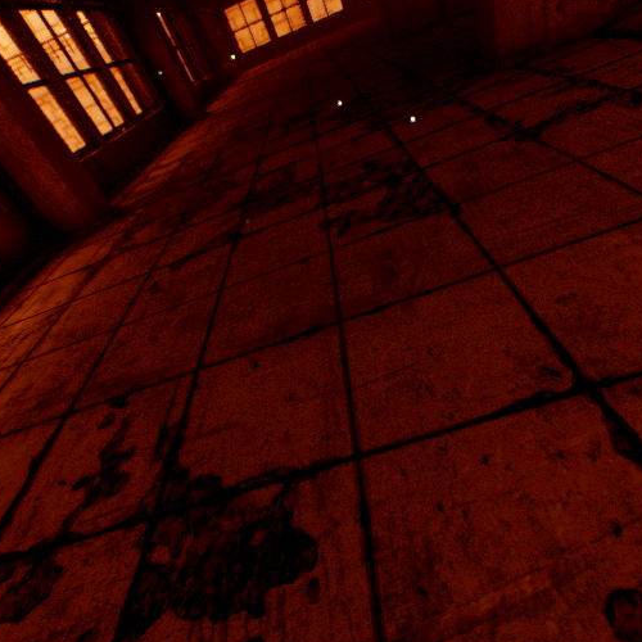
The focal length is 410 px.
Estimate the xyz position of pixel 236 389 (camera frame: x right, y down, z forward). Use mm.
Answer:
(-270, 226, 1368)

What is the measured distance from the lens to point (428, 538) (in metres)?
0.78

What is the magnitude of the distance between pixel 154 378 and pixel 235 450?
615mm

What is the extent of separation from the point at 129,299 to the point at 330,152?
5.99 feet

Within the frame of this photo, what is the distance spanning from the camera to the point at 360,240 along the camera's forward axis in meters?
1.85

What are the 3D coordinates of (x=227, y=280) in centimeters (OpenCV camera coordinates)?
(-45, -20, 205)

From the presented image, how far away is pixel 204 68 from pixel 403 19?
657 centimetres

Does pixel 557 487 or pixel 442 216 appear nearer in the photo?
pixel 557 487

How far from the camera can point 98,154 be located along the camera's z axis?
5.14 meters

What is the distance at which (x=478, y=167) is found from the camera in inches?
78.1

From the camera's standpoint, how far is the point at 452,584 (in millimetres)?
707

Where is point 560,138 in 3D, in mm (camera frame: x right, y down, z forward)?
(1152, -877, 1900)

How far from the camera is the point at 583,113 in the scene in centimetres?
201

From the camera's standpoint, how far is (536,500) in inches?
29.7

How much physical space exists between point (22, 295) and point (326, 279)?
104 inches

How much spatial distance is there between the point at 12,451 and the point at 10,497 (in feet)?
0.88

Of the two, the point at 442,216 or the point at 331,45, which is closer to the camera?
the point at 442,216

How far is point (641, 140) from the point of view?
1.61 m

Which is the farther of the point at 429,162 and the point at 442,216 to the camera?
the point at 429,162

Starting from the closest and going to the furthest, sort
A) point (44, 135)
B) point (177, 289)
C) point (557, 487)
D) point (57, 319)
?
point (557, 487) < point (177, 289) < point (57, 319) < point (44, 135)

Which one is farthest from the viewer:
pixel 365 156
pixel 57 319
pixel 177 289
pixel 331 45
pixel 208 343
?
pixel 331 45

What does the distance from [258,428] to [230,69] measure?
15965mm

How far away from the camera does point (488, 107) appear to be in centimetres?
263
